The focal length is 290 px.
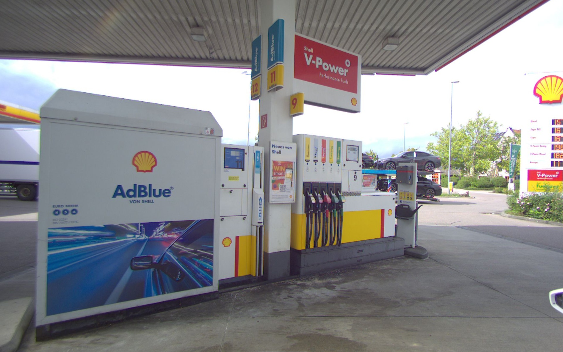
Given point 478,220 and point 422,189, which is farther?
point 422,189

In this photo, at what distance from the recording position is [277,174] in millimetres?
4255

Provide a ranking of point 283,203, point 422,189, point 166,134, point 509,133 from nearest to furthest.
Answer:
point 166,134, point 283,203, point 422,189, point 509,133

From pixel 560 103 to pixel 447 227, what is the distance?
35.7ft

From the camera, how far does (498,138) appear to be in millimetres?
61487

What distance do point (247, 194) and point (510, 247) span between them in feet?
22.6

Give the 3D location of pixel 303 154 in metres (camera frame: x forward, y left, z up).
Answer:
(4.46, -0.30, 0.35)

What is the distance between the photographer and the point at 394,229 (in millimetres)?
6360

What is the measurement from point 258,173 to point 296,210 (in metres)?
0.86

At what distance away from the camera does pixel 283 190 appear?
4.31 m

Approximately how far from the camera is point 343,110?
524cm

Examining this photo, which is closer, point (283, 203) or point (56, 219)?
point (56, 219)

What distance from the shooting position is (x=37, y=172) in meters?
2.65

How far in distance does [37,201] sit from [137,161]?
90cm

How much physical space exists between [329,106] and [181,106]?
267 centimetres

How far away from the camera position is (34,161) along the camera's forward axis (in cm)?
264

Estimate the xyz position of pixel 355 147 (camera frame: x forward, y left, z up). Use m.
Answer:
(5.08, -1.27, 0.52)

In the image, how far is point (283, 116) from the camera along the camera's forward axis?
433 cm

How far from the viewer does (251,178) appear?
158 inches

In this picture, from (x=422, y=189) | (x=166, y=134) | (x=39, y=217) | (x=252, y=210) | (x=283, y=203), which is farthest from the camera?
(x=422, y=189)

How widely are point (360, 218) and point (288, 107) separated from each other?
230 cm

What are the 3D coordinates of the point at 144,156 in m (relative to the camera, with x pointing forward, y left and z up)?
(3.15, 1.52, 0.23)

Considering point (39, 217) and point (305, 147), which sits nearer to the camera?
point (39, 217)
